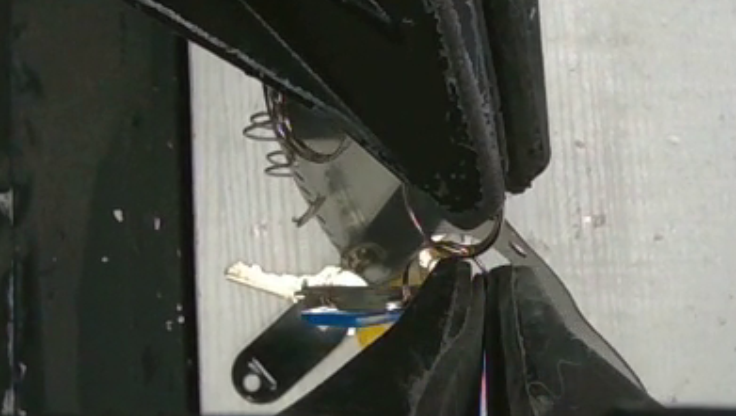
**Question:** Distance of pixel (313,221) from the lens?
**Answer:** 31.5cm

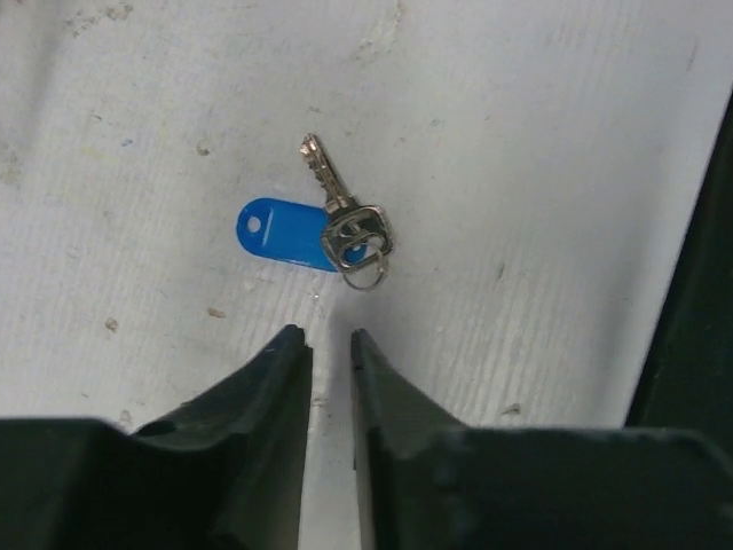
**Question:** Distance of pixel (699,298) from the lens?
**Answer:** 17.6cm

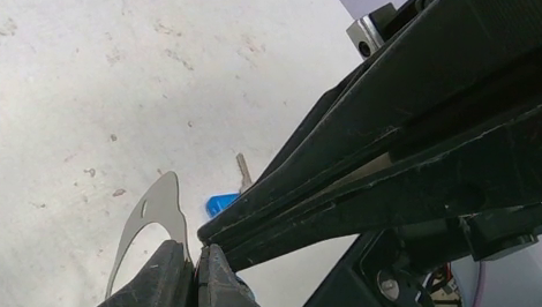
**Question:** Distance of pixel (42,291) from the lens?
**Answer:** 27.1cm

